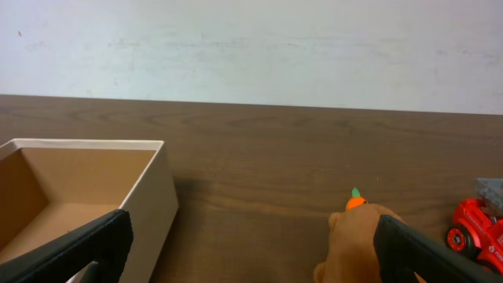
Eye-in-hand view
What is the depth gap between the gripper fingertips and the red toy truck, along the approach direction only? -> 11.3 cm
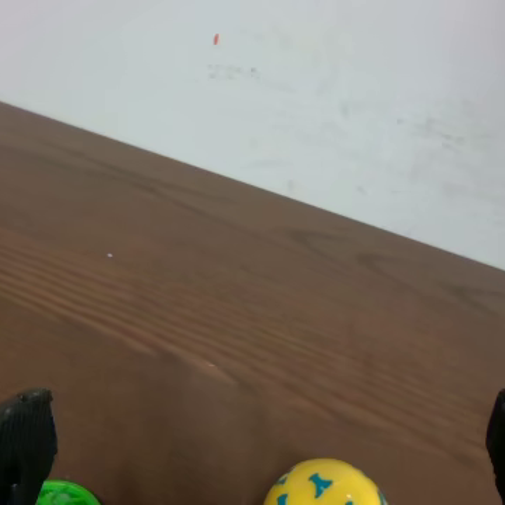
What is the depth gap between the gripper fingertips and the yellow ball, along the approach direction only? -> 6.7 cm
